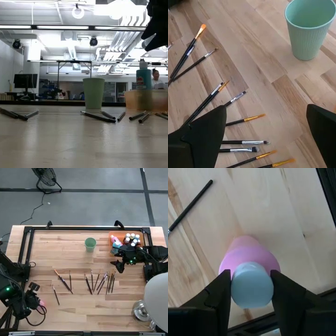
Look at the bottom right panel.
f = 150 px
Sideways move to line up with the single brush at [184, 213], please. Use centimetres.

left by 9.6 cm

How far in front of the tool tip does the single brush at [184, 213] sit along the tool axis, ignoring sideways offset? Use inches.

approx. 6.1 in

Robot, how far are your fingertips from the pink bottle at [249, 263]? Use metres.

approx. 0.014 m

